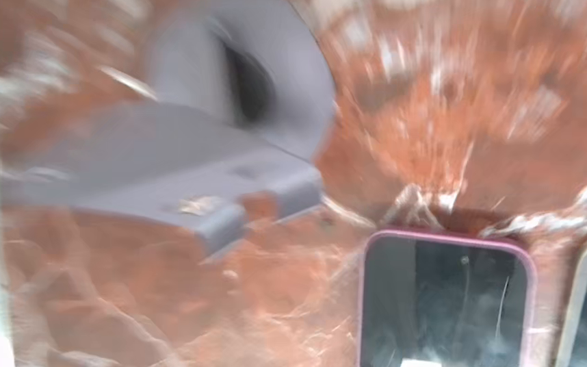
**Question:** Is the distance from the camera to the spot at [343, 248] smaller than the distance from the camera to the spot at [21, 229]? True or false?
**Answer:** True

**Question:** 0.097 m — is the spot at [522, 131] closer than that to the camera? True or false?
**Answer:** False

**Question:** How long would a straight line from the spot at [522, 131] to the spot at [343, 248] be? In meters, please.
**Answer:** Approximately 0.094 m

**Question:** Guess how far the spot at [559, 198] is from the lens. In meters, please.
**Answer:** Approximately 0.174 m

